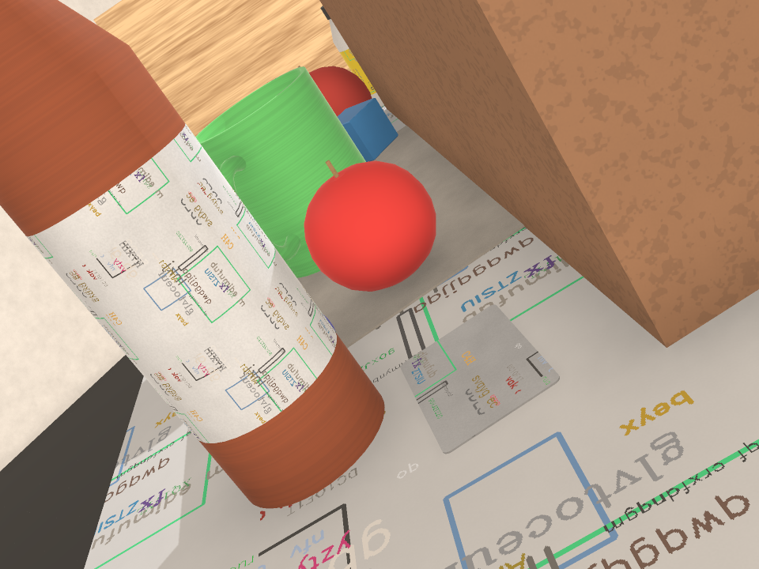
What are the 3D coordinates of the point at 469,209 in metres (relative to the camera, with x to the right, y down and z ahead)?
(0.054, -0.045, 0.537)

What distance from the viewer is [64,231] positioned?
1.066ft

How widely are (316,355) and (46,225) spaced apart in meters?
0.116

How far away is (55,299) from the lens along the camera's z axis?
11.882 ft

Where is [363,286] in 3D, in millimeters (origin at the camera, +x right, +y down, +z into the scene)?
(-9, 1, 486)

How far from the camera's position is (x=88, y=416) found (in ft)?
11.146

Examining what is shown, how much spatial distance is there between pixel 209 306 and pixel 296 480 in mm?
85

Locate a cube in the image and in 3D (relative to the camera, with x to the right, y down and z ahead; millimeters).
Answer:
(368, 128), at (-9, -130, 744)

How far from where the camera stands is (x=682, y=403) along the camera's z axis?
29.4 cm

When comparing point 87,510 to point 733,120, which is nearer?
point 733,120

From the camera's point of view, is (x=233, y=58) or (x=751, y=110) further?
(x=233, y=58)

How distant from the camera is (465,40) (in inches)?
12.76

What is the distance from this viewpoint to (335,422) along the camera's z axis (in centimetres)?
37.1

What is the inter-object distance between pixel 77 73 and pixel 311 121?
0.870 ft

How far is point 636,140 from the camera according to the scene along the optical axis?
29.5 cm

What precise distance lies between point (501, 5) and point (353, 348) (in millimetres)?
235

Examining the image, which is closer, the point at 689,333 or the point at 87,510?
the point at 689,333

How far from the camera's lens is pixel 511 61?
0.279 meters
